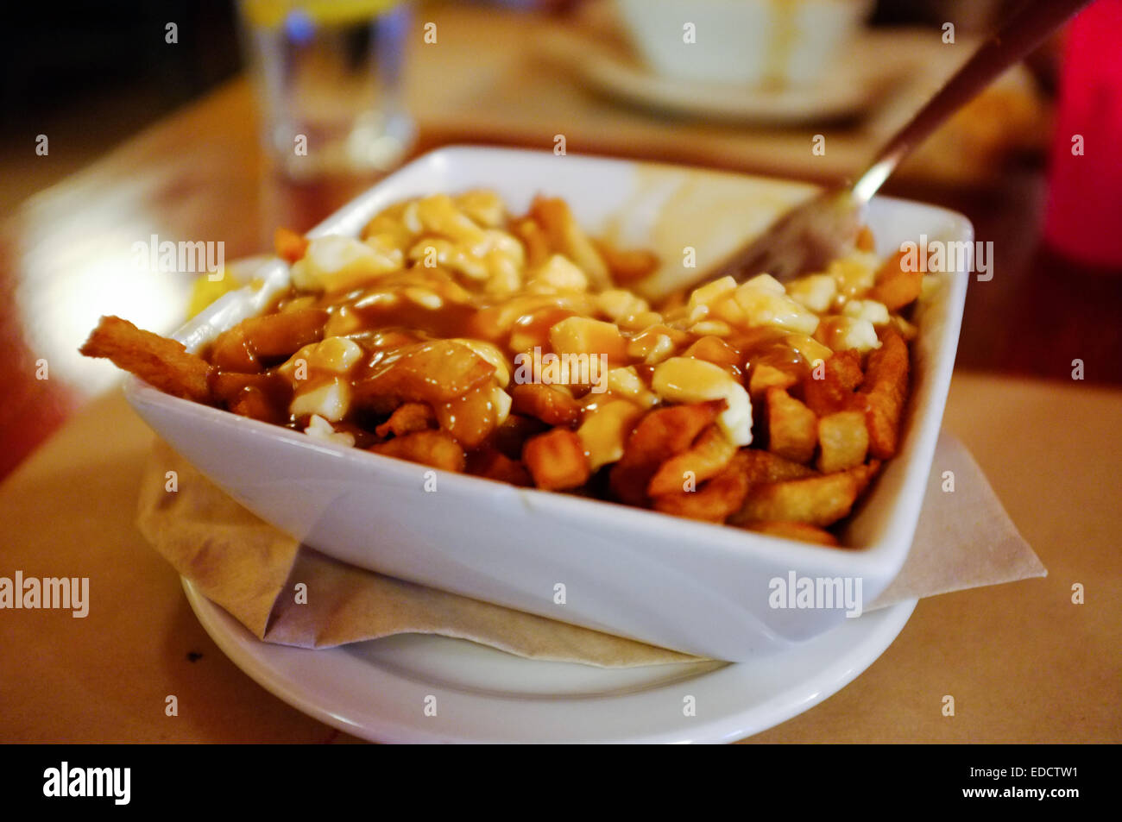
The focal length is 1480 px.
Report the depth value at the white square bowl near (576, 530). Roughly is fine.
Approximately 302mm
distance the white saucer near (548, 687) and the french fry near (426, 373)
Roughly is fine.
Approximately 76mm
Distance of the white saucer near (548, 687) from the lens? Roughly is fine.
Approximately 329mm
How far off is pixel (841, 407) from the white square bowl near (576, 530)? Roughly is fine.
Approximately 75mm
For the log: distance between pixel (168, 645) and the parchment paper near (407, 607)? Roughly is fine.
Approximately 60mm
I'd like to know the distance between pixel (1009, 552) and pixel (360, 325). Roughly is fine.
Approximately 168mm
